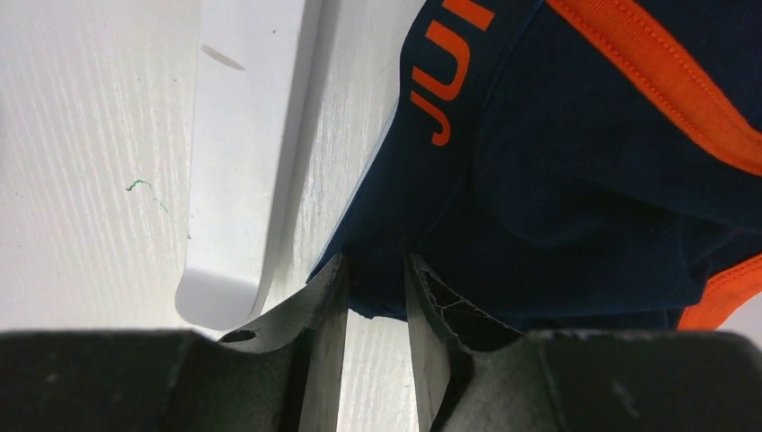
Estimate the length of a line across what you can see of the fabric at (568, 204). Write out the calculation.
Actual size ≈ 12.7 cm
Opposite edges: (388, 133), (729, 268)
Size in pixels = √((729 - 388)² + (268 - 133)²) = 367 px
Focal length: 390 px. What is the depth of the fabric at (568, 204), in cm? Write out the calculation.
Distance from the camera = focal length × actual size / size in pixels = 390 × 12.7 / 367 = 13.5 cm
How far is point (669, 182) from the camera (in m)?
0.117
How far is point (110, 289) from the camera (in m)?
0.173
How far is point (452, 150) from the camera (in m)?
0.127
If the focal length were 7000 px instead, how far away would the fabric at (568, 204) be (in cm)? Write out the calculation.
Distance from the camera = focal length × actual size / size in pixels = 7000 × 12.7 / 367 = 242.2 cm
